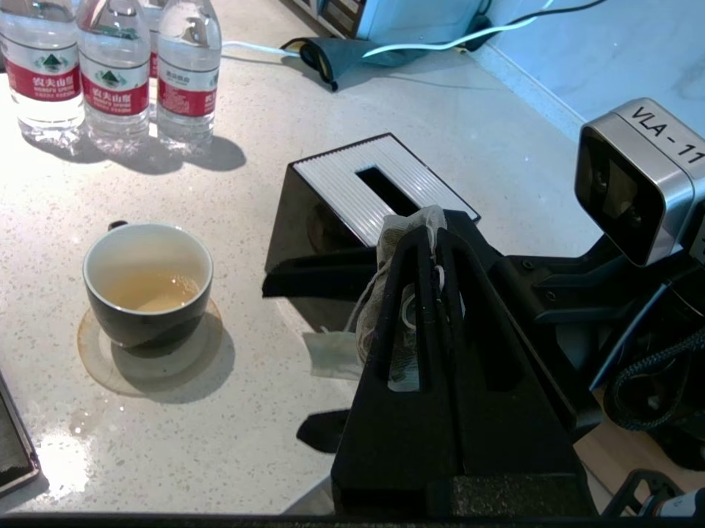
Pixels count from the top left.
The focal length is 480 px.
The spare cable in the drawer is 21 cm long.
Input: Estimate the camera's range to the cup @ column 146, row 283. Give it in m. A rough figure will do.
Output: 0.43
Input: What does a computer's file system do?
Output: It organises how files are stored and found on a storage device.
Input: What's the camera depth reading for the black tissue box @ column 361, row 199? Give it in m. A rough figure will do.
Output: 0.41
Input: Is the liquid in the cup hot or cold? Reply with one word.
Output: Unknown
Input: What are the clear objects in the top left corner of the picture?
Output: Plastic water bottles
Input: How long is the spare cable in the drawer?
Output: 21 cm
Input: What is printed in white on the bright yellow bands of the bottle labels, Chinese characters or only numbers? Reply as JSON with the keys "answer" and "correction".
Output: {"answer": "Chinese characters", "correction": "The bands on the labels are red, not yellow."}
